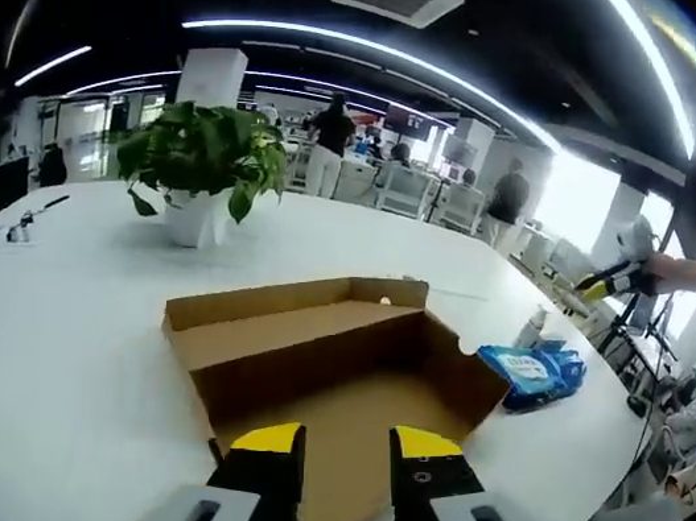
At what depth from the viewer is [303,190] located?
2.88m

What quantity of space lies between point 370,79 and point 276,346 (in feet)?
19.71

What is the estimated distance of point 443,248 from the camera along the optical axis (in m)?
0.94

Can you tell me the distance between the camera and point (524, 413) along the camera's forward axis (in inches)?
12.81

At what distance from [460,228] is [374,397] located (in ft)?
10.50

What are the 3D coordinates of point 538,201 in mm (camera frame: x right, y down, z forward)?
(3419, -1201, 4135)

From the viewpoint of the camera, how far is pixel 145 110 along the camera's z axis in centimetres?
364.4

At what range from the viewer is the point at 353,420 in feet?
0.87

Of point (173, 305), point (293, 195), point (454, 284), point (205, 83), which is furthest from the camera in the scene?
point (205, 83)

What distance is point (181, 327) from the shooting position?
0.972 ft

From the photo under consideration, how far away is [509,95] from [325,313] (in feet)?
15.99

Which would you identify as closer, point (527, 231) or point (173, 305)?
point (173, 305)

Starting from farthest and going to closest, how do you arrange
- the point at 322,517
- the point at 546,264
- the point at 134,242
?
1. the point at 546,264
2. the point at 134,242
3. the point at 322,517

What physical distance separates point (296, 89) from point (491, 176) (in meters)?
4.55

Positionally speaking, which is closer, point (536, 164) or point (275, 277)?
point (275, 277)

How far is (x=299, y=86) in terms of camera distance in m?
5.32

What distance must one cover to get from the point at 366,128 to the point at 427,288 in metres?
6.21

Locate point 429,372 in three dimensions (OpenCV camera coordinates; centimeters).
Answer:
(11.0, 14.7, 33.7)

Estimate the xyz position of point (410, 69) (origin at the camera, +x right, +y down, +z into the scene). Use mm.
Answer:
(1033, -3326, 3869)

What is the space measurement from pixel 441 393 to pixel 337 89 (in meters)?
6.40

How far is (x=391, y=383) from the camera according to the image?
12.93 inches

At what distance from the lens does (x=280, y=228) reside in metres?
0.70

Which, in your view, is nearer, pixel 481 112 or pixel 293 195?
pixel 293 195
